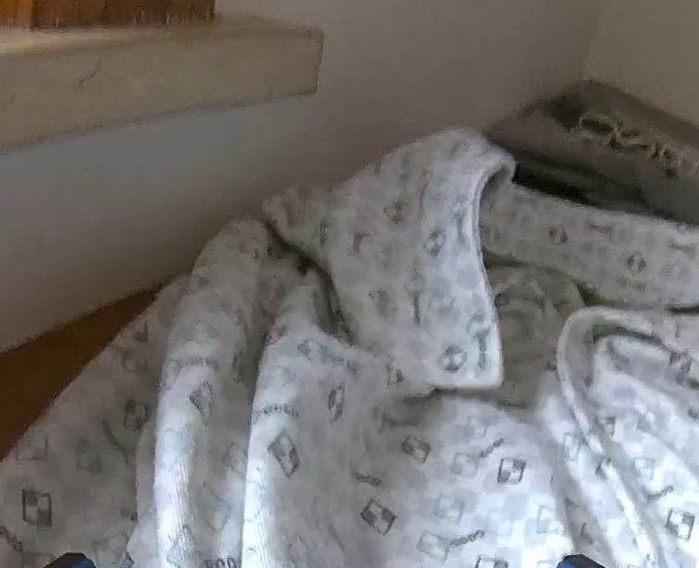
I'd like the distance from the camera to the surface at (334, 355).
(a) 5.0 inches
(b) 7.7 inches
b
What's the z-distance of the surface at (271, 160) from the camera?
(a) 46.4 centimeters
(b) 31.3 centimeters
b
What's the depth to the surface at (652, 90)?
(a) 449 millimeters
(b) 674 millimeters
b
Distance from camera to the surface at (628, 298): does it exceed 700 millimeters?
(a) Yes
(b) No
b
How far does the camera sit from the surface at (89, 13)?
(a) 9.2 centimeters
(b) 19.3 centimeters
b
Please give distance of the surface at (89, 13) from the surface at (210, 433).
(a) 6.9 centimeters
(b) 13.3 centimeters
b
